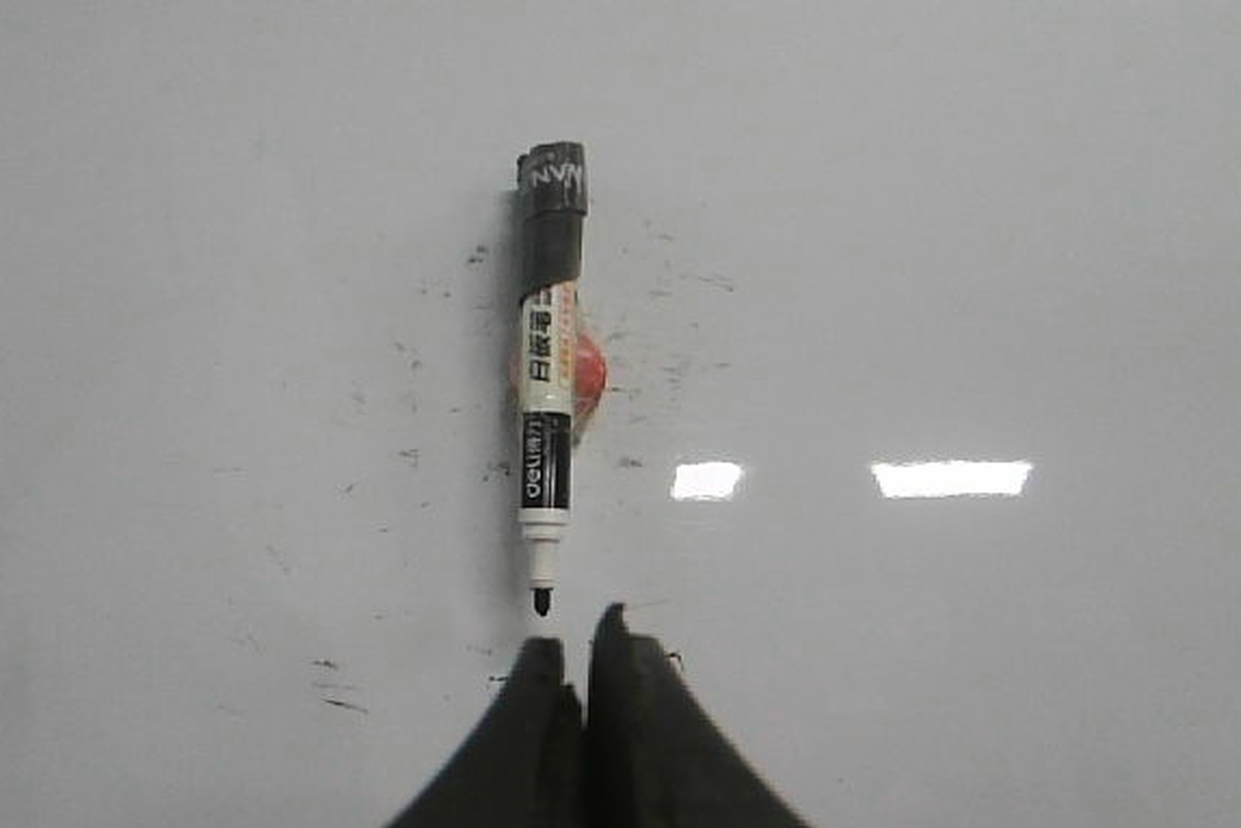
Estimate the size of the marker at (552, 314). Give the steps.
Actual size ~ 12.9 cm
Endpoints: (552, 143), (554, 584)
Size in pixels = sqrt((554 - 552)**2 + (584 - 143)**2) = 441 px
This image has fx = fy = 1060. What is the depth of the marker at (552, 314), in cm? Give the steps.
Depth = focal length * actual size / size in pixels = 1060 * 12.9 / 441 = 31.0 cm
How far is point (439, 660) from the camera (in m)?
0.33
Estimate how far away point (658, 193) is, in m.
0.33
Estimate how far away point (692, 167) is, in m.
0.33
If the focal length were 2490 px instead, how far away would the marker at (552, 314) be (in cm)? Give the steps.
Depth = focal length * actual size / size in pixels = 2490 * 12.9 / 441 = 72.8 cm
